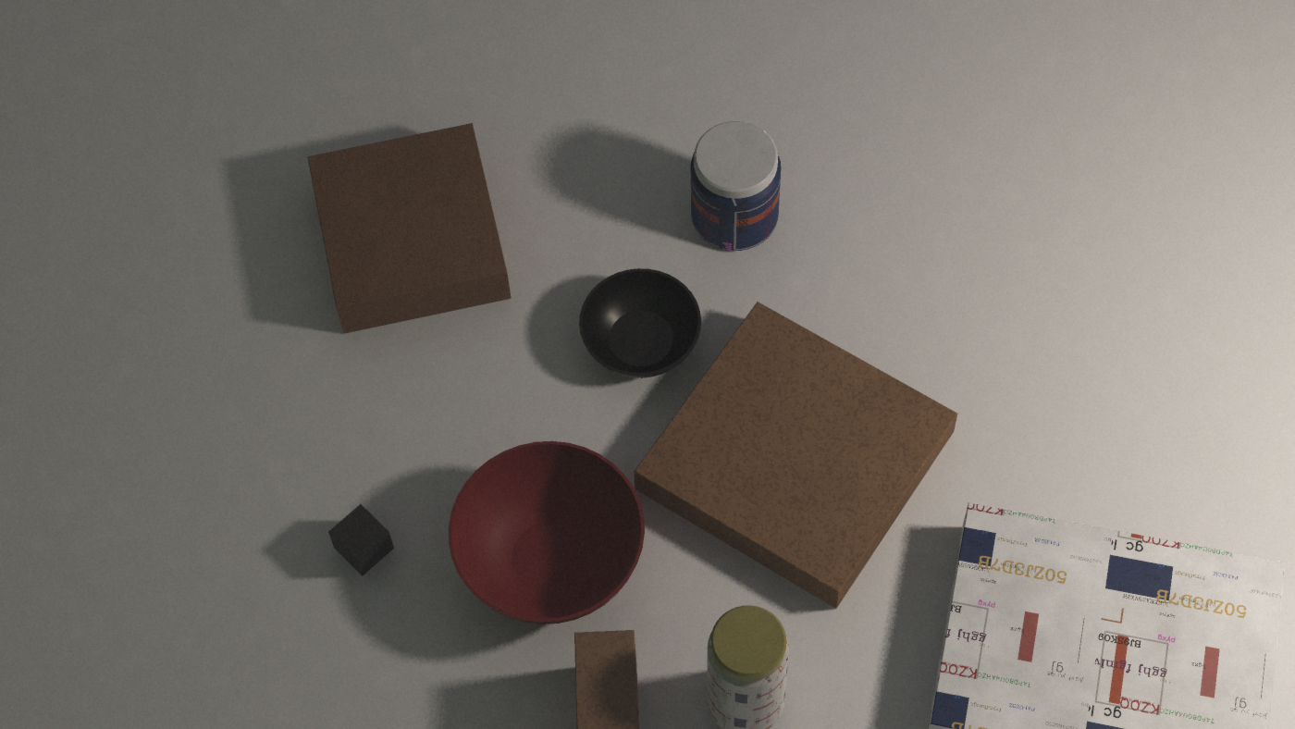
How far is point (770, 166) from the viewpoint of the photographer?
83.24 inches

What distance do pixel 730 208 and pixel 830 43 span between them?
0.275 metres

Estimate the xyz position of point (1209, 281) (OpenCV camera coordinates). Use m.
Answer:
(0.527, -0.078, 2.172)

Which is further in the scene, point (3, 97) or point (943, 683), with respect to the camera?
point (3, 97)

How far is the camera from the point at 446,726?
78.23 inches

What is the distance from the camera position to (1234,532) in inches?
80.87

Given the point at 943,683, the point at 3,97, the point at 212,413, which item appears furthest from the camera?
the point at 3,97

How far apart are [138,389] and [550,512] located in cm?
40.7

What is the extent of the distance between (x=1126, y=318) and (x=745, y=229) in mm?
364

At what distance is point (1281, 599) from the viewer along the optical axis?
6.454 ft

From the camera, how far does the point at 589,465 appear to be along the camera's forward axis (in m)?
2.046

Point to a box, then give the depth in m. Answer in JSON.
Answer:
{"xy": [408, 228], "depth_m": 2.159}

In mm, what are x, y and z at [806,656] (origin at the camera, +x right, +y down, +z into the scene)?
(138, 253, 2009)

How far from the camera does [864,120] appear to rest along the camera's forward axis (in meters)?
2.264

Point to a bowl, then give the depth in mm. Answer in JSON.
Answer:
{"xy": [546, 532], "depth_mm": 2064}

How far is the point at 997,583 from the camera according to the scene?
197.9 centimetres

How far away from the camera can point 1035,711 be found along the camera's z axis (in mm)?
1925

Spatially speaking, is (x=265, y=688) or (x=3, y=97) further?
(x=3, y=97)

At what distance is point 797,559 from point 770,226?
0.347m
